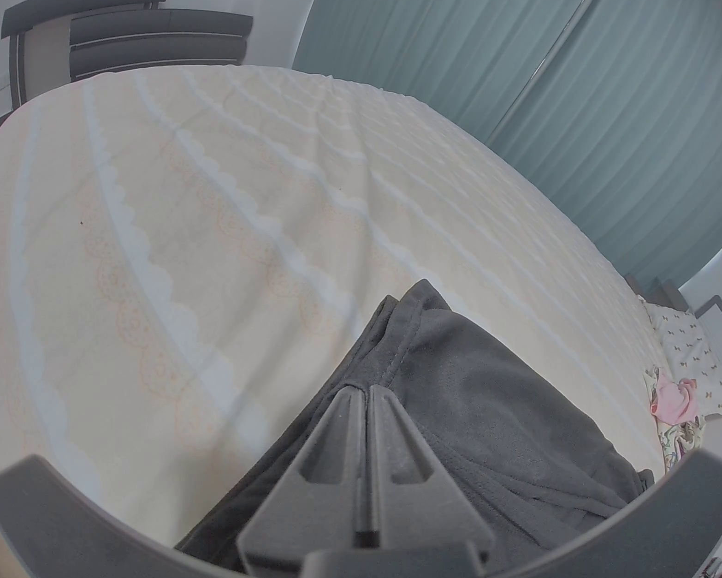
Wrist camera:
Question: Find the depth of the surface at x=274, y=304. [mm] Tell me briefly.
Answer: Around 125 mm.

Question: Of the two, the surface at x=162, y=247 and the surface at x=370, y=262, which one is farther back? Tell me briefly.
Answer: The surface at x=370, y=262 is more distant.

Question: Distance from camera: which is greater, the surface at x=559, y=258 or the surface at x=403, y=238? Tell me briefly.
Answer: The surface at x=559, y=258.

